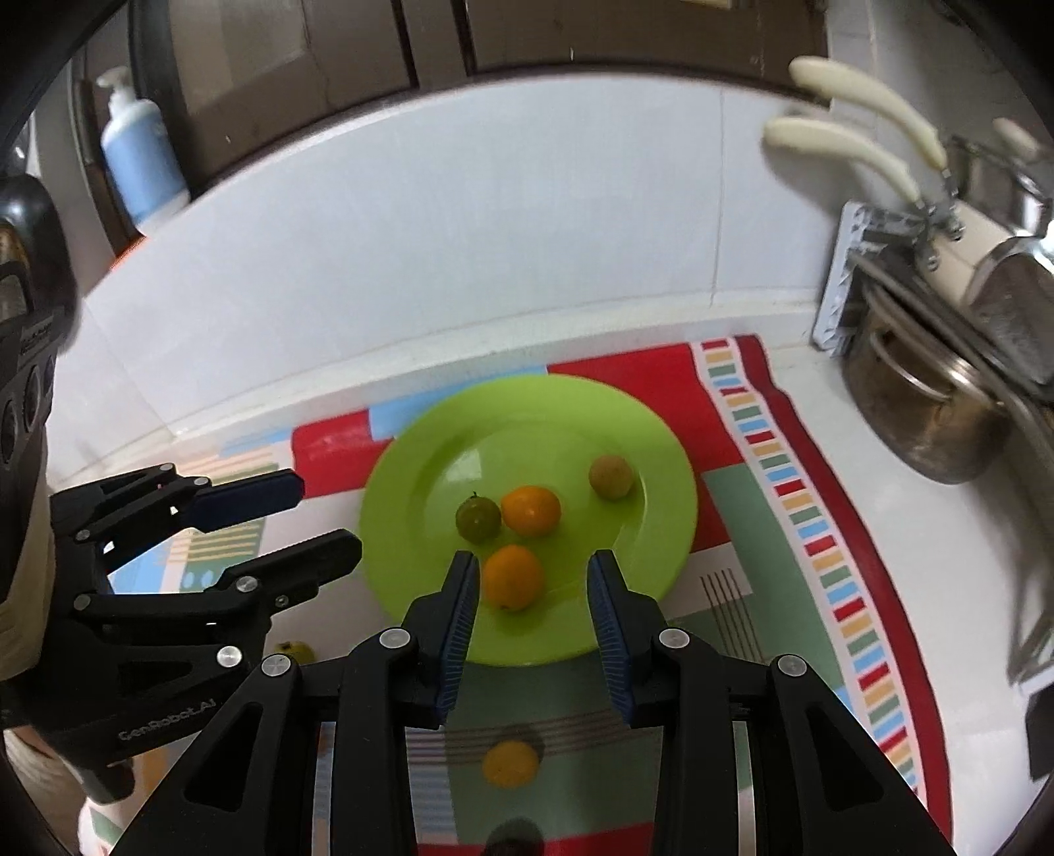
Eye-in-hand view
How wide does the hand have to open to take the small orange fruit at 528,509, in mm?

35 millimetres.

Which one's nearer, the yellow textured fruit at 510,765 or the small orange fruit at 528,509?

The yellow textured fruit.

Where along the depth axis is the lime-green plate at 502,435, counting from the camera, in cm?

30.3 centimetres.

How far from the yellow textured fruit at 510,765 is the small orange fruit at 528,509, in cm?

14.1 centimetres.

